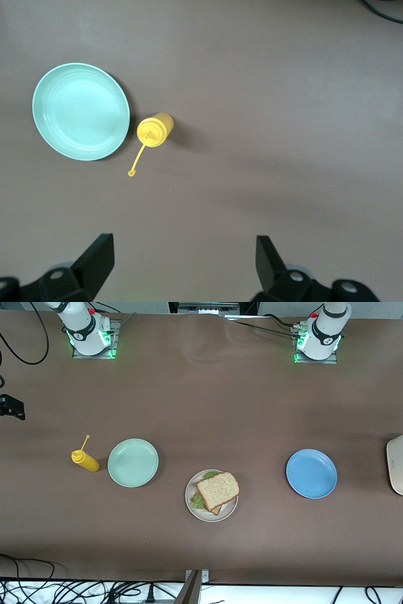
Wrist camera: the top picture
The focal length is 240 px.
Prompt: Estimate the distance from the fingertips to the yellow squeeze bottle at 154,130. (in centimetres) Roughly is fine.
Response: roughly 25 centimetres

